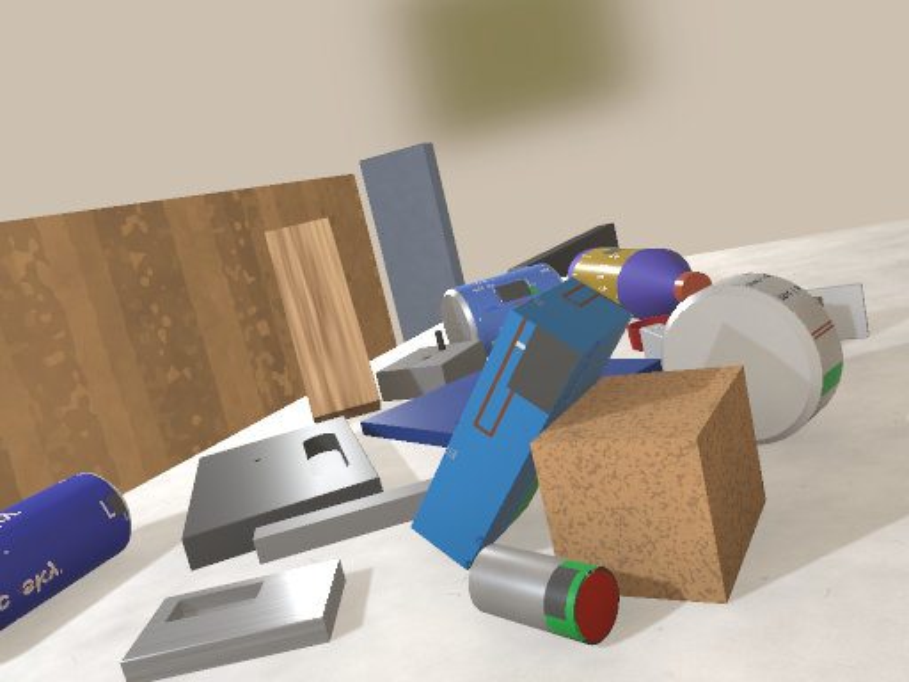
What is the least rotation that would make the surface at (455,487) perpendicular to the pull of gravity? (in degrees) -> about 90 degrees
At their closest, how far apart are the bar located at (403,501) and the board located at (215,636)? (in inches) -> about 1.6 in
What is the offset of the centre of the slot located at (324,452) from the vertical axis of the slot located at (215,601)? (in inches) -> about 6.6 in
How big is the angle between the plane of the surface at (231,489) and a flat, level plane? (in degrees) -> about 0 degrees
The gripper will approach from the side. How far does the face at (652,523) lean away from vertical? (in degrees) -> about 0 degrees
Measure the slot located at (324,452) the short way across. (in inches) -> about 0.9 in
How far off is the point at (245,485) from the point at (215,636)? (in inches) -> about 6.6 in
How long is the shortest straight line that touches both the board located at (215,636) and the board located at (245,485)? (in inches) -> about 2.0 in
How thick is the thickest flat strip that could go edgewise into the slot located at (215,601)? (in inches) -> about 0.8 in
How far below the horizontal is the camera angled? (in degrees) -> about 10 degrees
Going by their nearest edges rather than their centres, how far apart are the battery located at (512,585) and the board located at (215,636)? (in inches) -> about 2.4 in
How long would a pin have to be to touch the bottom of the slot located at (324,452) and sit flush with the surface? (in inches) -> about 0.5 in
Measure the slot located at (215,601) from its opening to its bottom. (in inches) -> about 0.3 in
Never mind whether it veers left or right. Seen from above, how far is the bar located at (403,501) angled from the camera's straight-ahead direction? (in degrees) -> about 82 degrees
